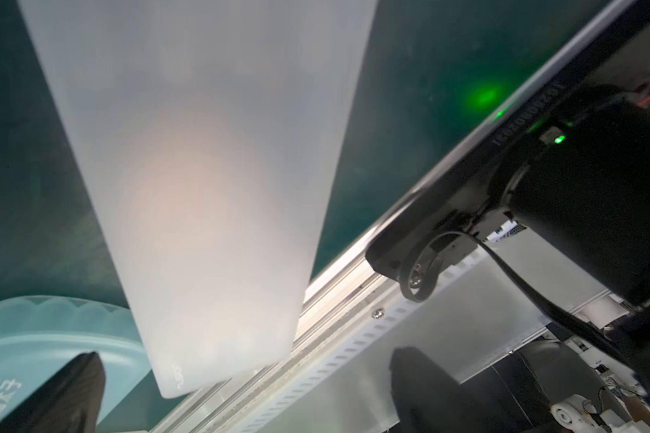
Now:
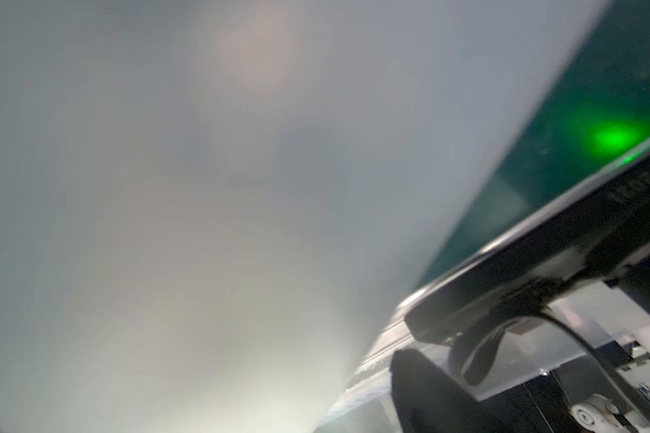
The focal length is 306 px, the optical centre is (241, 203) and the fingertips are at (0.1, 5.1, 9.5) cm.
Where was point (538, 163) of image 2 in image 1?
[429, 108]
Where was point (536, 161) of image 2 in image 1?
[427, 107]
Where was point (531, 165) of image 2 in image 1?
[425, 110]
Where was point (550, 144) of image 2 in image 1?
[433, 92]
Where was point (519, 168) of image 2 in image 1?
[418, 113]
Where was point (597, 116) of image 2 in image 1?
[467, 78]
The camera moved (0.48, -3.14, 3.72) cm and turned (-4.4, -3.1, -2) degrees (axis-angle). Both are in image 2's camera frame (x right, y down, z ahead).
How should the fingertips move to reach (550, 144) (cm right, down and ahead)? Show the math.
In image 1: (433, 92)
Lens distortion: small
Without the rotation = (433, 92) rotated by (4.4, 3.1, 2) degrees = (468, 67)
Shift in x = 468 − 550 = -82 px
Pixels from centre = 468 − 241 = 227 px
Depth = (focal length × move right − pixels from centre × move ahead) / shift = (306 × 0.48 − 227 × 3.72) / (-82) = (146.88 − 844.44) / (-82) = -697.56 / (-82) = 8.5 cm
Right of the camera = (x − centre x) × depth / focal length = (550 − 241) × 8.5 / 306 = 8.6 cm
Down from the camera = (y − centre y) × depth / focal length = (144 − 203) × 8.5 / 306 = -1.6 cm
Offset = (right, down, depth) − fingertips = (8.6, -1.6, 8.5) − (0.1, 5.1, 9.5) = (8.5, -6.7, -1.0) cm
Between the fingers? no
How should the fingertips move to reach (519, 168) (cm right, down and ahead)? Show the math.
In image 1: (418, 113)
Lens distortion: small, but non-square pixels can throw off triangulation
Depth by eye ≈ 9.3 cm
Right of the camera = (x − centre x) × depth / focal length = (519 − 241) × 9.3 / 306 = 8.4 cm
Down from the camera = (y − centre y) × depth / focal length = (168 − 203) × 9.3 / 306 = -1.1 cm
Offset = (right, down, depth) − fingertips = (8.4, -1.1, 9.3) − (0.1, 5.1, 9.5) = (8.3, -6.2, -0.2) cm
Between the fingers? no
